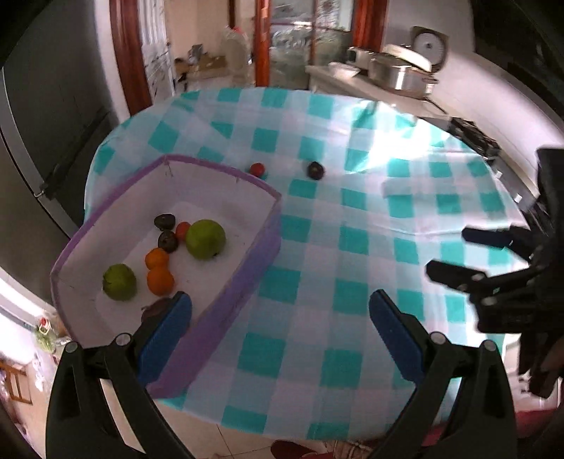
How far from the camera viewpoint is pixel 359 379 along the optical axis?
0.781 ft

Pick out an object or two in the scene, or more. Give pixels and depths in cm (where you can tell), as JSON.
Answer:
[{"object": "small red fruit", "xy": [257, 169]}, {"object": "teal-and-white checked cloth", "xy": [352, 247], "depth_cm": 37.3}, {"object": "purple-rimmed white box", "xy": [246, 261], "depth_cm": 22.3}, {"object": "dark refrigerator", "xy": [42, 123]}, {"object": "dark fruit", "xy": [315, 170], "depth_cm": 46.6}]

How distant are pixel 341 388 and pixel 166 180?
1.472 ft

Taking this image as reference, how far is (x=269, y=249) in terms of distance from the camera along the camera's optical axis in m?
0.296

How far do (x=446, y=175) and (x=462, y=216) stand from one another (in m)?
0.124

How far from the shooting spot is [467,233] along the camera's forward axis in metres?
0.168

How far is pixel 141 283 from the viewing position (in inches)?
11.99

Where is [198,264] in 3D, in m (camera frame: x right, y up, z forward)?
(-0.135, -0.052, 0.333)

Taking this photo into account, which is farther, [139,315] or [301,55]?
[301,55]

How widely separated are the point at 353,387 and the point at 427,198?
0.393m

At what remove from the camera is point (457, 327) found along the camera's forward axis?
27.0 centimetres

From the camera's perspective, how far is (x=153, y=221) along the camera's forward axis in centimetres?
37.3

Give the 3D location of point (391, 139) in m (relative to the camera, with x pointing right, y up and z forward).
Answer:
(0.267, 0.226, 0.445)

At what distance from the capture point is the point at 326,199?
442 millimetres

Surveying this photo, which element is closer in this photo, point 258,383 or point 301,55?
point 258,383

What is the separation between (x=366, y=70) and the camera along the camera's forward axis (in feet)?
2.906

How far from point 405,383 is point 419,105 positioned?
1.055 meters

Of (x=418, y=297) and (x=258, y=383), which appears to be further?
(x=418, y=297)
